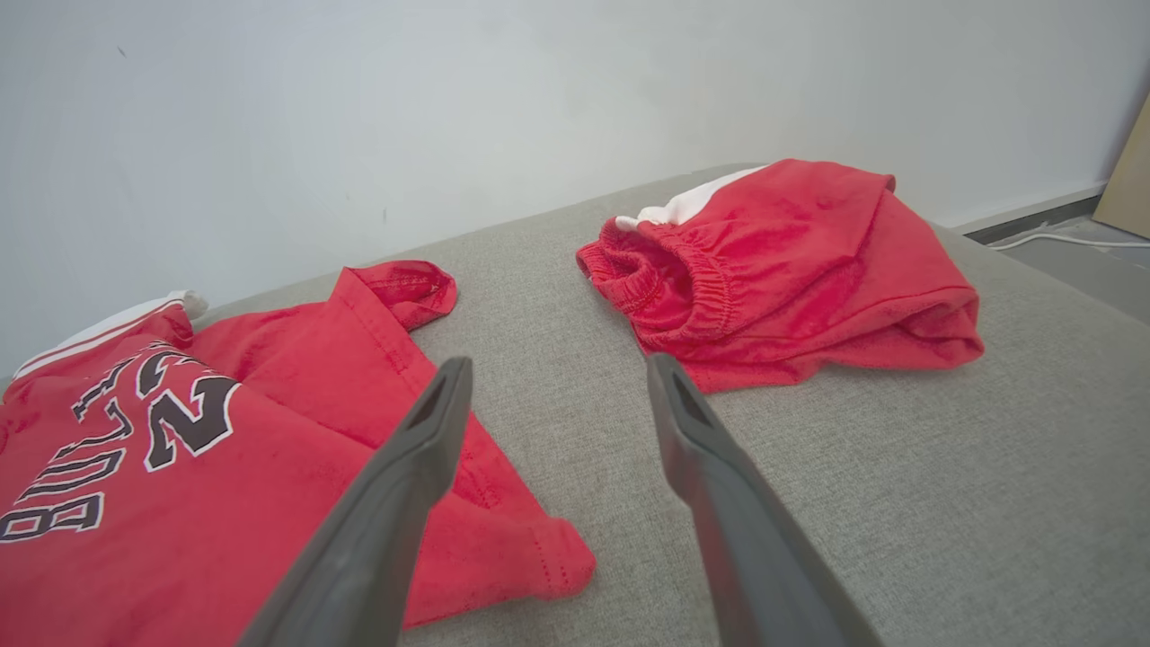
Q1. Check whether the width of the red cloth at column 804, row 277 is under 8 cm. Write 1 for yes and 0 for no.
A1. 0

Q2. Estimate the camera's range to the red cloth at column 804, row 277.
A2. approximately 18.7 cm

